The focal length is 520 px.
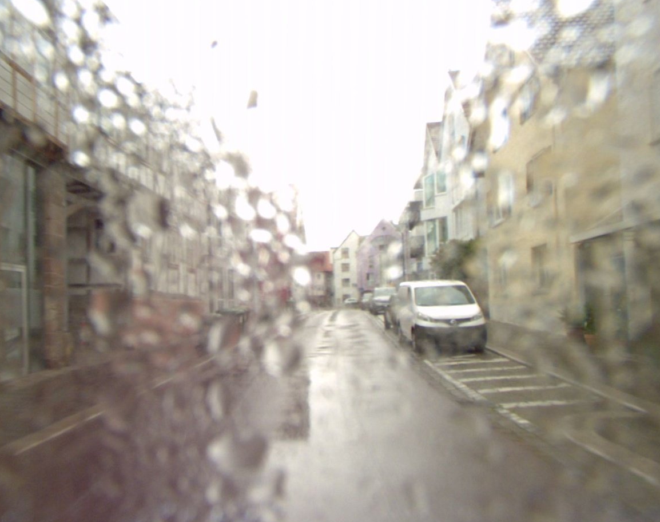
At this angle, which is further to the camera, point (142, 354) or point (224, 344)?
point (224, 344)

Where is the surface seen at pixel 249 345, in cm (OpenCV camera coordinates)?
(-287, 287, 1715)

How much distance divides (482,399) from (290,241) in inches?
1803

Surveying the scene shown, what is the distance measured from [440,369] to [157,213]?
971 cm

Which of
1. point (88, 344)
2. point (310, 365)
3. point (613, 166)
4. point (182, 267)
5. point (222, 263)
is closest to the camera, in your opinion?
point (310, 365)

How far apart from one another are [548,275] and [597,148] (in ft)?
12.8

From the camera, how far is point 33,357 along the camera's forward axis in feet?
32.1

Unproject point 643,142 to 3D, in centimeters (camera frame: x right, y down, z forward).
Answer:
(601, -230, 1191)

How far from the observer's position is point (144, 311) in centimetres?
1435

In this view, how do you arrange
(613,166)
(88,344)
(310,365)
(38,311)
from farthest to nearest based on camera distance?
(613,166), (88,344), (310,365), (38,311)

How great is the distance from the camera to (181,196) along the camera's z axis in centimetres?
1766

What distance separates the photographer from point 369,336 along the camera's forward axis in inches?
778

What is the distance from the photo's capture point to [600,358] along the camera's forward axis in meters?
13.5

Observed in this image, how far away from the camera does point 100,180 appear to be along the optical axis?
11.9 m

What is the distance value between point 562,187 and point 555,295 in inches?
122

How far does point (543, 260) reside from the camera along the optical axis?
60.3ft

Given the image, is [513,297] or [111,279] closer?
[111,279]

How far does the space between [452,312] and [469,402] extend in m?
5.20

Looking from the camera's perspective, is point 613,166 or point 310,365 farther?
point 613,166

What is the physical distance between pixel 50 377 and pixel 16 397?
1847mm

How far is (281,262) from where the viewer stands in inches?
1954

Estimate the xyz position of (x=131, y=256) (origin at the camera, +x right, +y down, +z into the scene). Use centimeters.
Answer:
(-571, -14, 1395)

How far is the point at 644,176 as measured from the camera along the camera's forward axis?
11918mm
